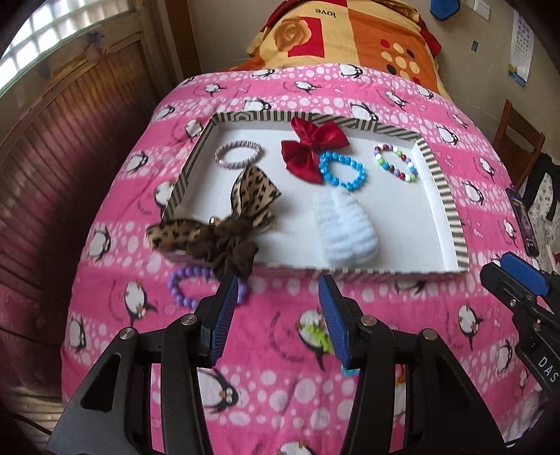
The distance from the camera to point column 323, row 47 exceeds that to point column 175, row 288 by 16.9 cm.
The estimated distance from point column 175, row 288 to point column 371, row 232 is 19.4 cm.
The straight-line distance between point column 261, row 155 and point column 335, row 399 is 29.9 cm.
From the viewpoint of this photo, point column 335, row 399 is 14.5 cm away.
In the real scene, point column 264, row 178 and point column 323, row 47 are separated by 42.2 cm, point to point.
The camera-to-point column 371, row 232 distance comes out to 17.4 cm.
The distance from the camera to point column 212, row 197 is 25.1 cm.
